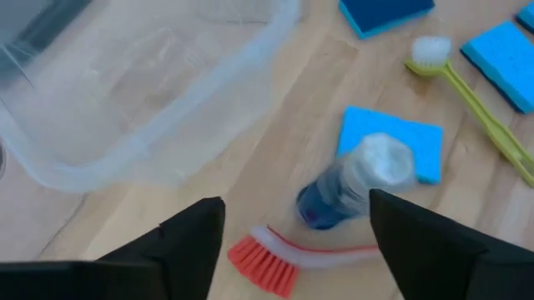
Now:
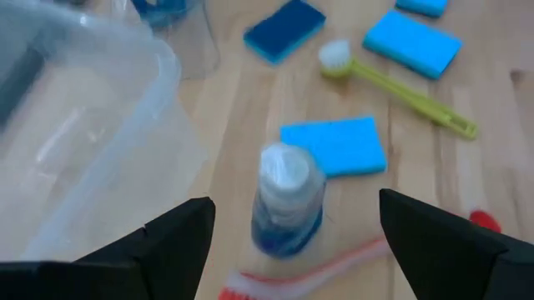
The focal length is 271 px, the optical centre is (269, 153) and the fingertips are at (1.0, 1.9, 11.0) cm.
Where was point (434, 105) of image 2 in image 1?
[509, 138]
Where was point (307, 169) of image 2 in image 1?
[409, 172]
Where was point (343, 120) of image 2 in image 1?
[411, 121]
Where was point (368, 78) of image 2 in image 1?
[454, 87]
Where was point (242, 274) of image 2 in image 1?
[267, 227]
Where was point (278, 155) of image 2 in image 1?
[384, 147]
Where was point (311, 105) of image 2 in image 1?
[384, 94]
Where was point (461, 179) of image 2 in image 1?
[505, 221]
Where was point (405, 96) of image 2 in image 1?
[483, 118]
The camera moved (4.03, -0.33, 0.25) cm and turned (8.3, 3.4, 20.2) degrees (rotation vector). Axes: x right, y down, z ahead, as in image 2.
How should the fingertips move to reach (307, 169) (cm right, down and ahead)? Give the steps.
Same point in image 1: (409, 172)
Lens distortion: small
Corrected for the turn = (409, 172) rotated by (-8.3, -3.4, -20.2) degrees = (395, 164)
Parallax in x = 395 - 307 = 88 px
Pixels from centre = 395 - 269 = 126 px
Depth = (focal length × move right - pixels from centre × move ahead) / parallax = (271 × 4.03 - 126 × 0.25) / 88 = (1092.13 - 31.5) / 88 = 1060.63 / 88 = 12.1 cm
Right of the camera = (x - centre x) × depth / focal length = (307 - 269) × 12.1 / 271 = 1.7 cm
Down from the camera = (y - centre y) × depth / focal length = (169 - 153) × 12.1 / 271 = 0.7 cm
From the fingertips = (right, down, depth) - fingertips = (1.7, 0.7, 12.1) - (1.0, 1.9, 11.0) = (0.7, -1.2, 1.1) cm
If I closed now, would that point be between the fingertips? maybe
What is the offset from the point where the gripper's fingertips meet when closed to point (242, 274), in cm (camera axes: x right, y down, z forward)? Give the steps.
Same point in image 1: (267, 227)
Lens distortion: small
Corrected for the turn = (267, 227) rotated by (-8.3, -3.4, -20.2) degrees = (285, 269)
Parallax in x = 285 - 242 = 43 px
Pixels from centre = 285 - 269 = 16 px
Depth = (focal length × move right - pixels from centre × move ahead) / parallax = (271 × 4.03 - 16 × 0.25) / 43 = (1092.13 - 4) / 43 = 1088.13 / 43 = 25.3 cm
Right of the camera = (x - centre x) × depth / focal length = (242 - 269) × 25.3 / 271 = -2.5 cm
Down from the camera = (y - centre y) × depth / focal length = (274 - 153) × 25.3 / 271 = 11.3 cm
From the fingertips = (right, down, depth) - fingertips = (-2.5, 11.3, 25.3) - (1.0, 1.9, 11.0) = (-3.5, 9.4, 14.3) cm
If I closed now, would that point be between the fingertips? no
